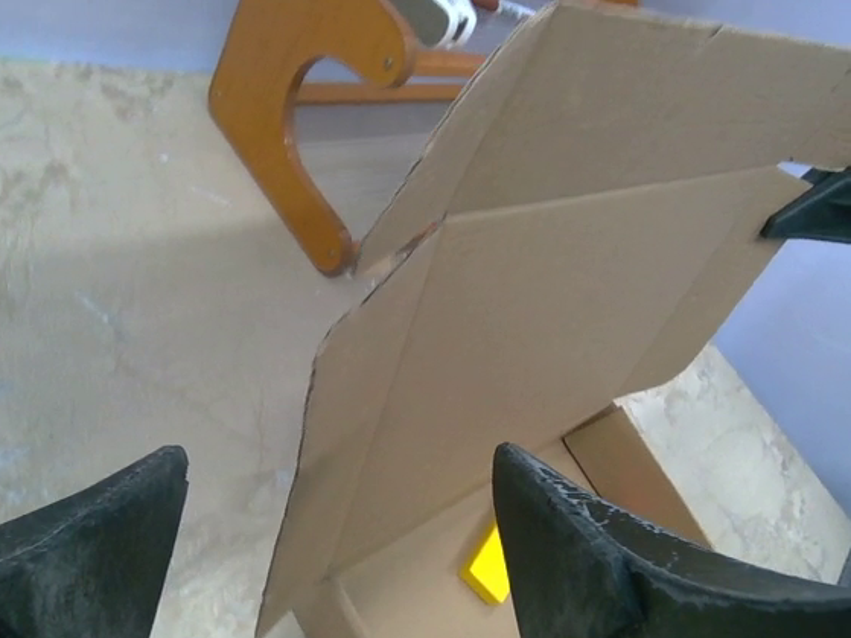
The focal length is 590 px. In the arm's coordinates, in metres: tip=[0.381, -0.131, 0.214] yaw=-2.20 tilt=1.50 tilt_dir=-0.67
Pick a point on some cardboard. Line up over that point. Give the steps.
Cardboard: at (599, 185)
Where the gripper would land: (173, 633)
Gap right in the image ≈ 0.068 m
Gap up in the image ≈ 0.092 m
Image right, in the arm's axes = (cos(yaw), sin(yaw)) = (cos(-2.20), sin(-2.20)) = (-0.589, -0.808)
Image up, in the arm's axes = (-sin(yaw), cos(yaw)) = (0.808, -0.589)
Move = gap right · image right + gap up · image up = 0.068 · (-0.589, -0.808) + 0.092 · (0.808, -0.589) = (0.034, -0.109) m
New position = tip + move = (0.381, -0.131) + (0.034, -0.109) = (0.415, -0.240) m
Distance to move = √(0.034² + (-0.109)²) = 0.114 m
Lined up already (within 0.02 m)? 0.114 ≥ 0.02, so no
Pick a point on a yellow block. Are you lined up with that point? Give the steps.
Yellow block: at (483, 573)
Where the gripper would land: (173, 633)
Gap right in the image ≈ 0.177 m
Gap up in the image ≈ 0.049 m
Image right, in the arm's axes = (cos(yaw), sin(yaw)) = (cos(-2.20), sin(-2.20)) = (-0.589, -0.808)
Image up, in the arm's axes = (-sin(yaw), cos(yaw)) = (0.808, -0.589)
Move = gap right · image right + gap up · image up = 0.177 · (-0.589, -0.808) + 0.049 · (0.808, -0.589) = (-0.065, -0.172) m
New position = tip + move = (0.381, -0.131) + (-0.065, -0.172) = (0.316, -0.303) m
Distance to move = √((-0.065)² + (-0.172)²) = 0.184 m
Lined up (within 0.02 m)? 0.184 ≥ 0.02, so no
